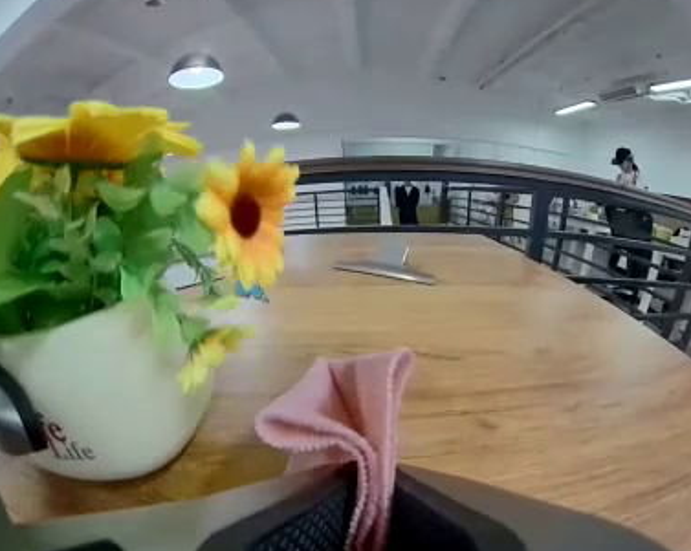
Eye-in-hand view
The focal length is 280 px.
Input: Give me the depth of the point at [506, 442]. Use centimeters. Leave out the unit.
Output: 12.5
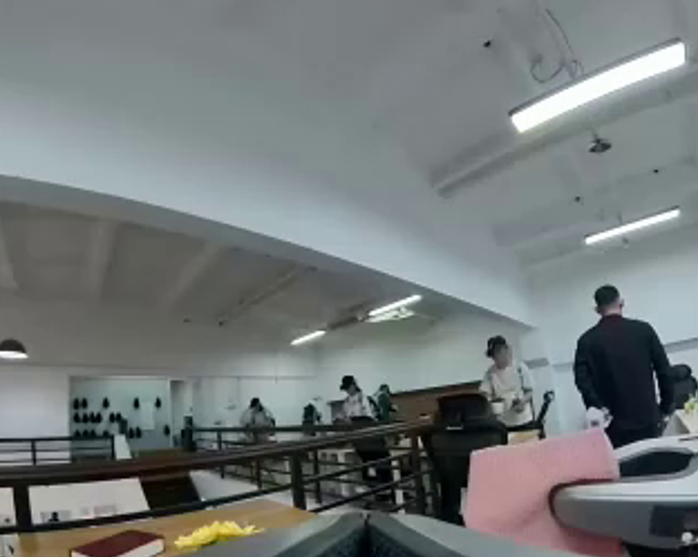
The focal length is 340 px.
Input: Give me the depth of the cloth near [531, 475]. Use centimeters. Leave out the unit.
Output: 17.2
